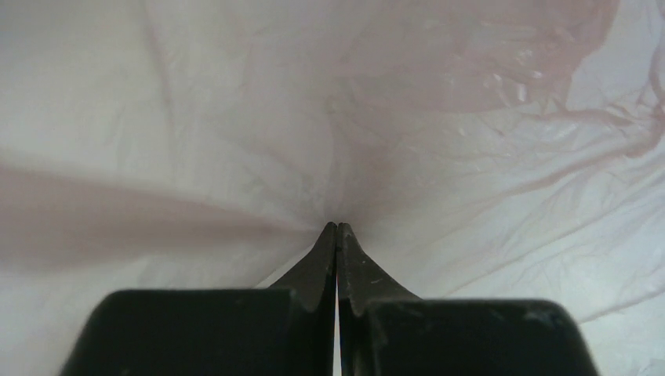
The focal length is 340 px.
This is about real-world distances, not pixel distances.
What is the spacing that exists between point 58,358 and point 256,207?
5.20 inches

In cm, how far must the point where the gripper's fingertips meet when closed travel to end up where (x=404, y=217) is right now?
3.0

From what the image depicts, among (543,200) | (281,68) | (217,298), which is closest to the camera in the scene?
(217,298)

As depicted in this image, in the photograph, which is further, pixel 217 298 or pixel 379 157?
pixel 379 157

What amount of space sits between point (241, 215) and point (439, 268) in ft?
0.308

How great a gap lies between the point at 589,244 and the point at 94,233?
230 mm

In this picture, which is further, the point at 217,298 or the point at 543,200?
the point at 543,200

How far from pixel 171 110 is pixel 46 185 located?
0.214ft

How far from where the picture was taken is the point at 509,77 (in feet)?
0.451

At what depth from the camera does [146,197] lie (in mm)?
145

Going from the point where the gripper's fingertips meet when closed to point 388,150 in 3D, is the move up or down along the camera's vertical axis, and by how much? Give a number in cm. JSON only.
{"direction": "up", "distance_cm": 3.5}

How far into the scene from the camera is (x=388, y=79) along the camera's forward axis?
0.135m

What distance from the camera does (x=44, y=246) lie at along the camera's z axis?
15.1 cm

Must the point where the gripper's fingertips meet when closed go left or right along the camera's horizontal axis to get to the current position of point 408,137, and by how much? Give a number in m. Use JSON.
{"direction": "right", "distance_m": 0.029}

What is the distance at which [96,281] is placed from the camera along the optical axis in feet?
0.514

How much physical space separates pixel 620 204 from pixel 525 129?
0.062 meters

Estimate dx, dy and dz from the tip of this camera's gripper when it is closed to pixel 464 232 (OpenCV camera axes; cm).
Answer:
(5.8, 0.1, 0.6)

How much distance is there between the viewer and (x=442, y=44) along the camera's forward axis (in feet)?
0.437

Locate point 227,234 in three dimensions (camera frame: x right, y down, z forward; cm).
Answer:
(-4.9, 2.0, 14.9)

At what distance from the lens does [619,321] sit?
0.568 ft

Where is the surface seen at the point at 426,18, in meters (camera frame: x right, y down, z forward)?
(0.034, -0.066, 0.130)

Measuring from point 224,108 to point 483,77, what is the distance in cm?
10.5

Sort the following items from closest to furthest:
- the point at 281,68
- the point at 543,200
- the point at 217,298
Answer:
the point at 217,298
the point at 281,68
the point at 543,200

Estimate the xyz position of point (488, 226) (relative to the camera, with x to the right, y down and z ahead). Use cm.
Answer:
(6.9, 1.8, 15.6)

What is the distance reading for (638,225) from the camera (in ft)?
0.519

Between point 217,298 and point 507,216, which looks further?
point 507,216

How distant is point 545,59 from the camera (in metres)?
0.136
